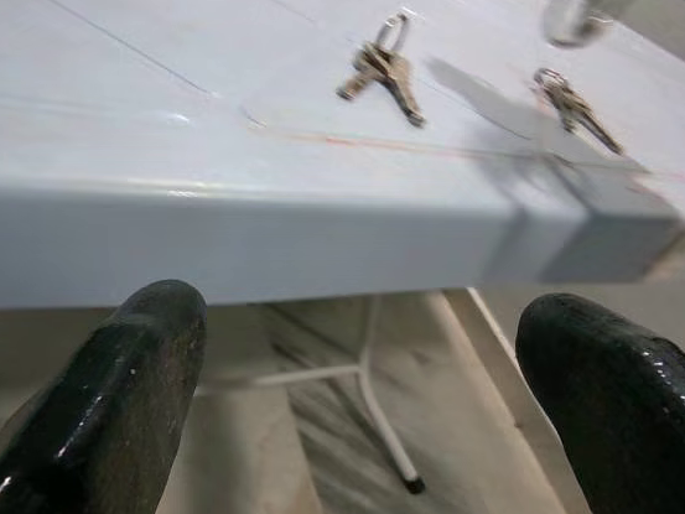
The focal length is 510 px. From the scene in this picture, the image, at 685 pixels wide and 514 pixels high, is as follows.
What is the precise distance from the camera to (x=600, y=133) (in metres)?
0.283

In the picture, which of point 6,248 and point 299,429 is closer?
point 6,248

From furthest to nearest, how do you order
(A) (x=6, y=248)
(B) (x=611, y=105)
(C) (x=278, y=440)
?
(C) (x=278, y=440) → (B) (x=611, y=105) → (A) (x=6, y=248)

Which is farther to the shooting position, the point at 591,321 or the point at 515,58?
the point at 515,58

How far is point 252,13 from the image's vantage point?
0.790 ft

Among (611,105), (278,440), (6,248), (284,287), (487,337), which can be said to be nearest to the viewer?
(6,248)

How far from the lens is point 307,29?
0.818 feet

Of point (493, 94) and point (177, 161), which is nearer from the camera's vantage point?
point (177, 161)

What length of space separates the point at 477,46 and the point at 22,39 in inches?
10.25

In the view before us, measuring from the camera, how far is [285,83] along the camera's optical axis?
0.649ft

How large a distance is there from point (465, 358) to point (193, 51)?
1.052m

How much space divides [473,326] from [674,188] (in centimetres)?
93.7

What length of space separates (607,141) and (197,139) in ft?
0.750

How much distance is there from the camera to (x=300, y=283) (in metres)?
0.166

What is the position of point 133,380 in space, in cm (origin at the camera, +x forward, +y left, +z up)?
(6.4, 2.8, -1.6)

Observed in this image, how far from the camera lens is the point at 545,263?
0.216 meters

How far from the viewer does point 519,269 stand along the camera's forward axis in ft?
0.692

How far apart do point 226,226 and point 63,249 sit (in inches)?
1.65

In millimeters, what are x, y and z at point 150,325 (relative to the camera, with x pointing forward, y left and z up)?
(75, 30, -10)

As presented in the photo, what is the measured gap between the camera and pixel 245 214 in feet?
0.465

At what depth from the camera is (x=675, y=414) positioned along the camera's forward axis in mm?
63

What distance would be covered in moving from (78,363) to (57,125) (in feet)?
0.307

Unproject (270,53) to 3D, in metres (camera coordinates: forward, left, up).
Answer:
(0.213, 0.031, 0.087)
